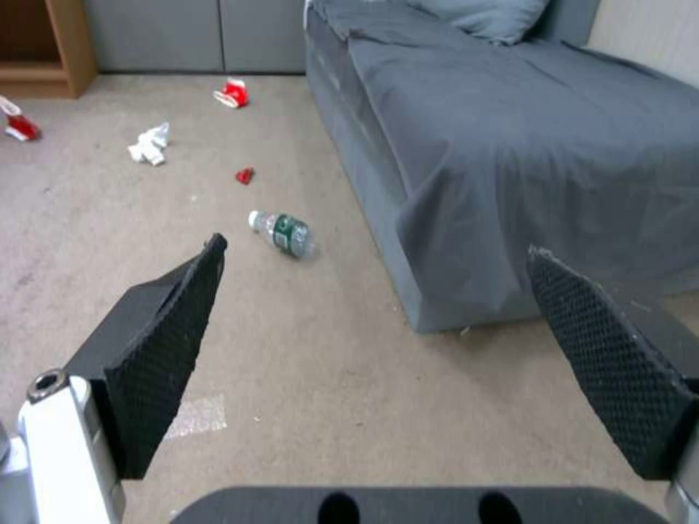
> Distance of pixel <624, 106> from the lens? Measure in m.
Somewhere near 0.621 m.
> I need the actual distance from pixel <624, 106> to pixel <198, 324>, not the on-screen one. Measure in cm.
77.1 cm or so.
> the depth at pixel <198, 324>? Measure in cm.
It's roughly 10.3 cm from the lens.
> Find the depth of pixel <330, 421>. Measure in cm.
Roughly 50.8 cm.
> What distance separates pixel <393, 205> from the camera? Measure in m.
The camera is 0.652 m from pixel <393, 205>.
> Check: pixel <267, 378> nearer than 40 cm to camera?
Nope.
